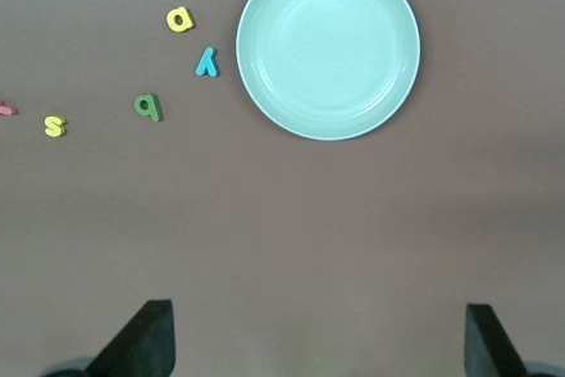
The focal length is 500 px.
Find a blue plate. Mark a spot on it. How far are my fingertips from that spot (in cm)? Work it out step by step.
Where the fingertips would meet: at (324, 314), depth ~ 16.4 cm
Blue plate: at (329, 32), depth ~ 55.3 cm
Forward = object depth - fingertip depth = 55.3 - 16.4 = 38.9 cm
Right of the fingertips ~ -1.9 cm
Down from the fingertips ~ -17.3 cm
Distance = sqrt(forward**2 + right**2 + down**2) = sqrt(38.9**2 + (-1.9)**2 + (-17.3)**2) = 42.6 cm
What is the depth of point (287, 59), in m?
0.56
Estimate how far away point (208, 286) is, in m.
0.64
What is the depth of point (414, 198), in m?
0.60
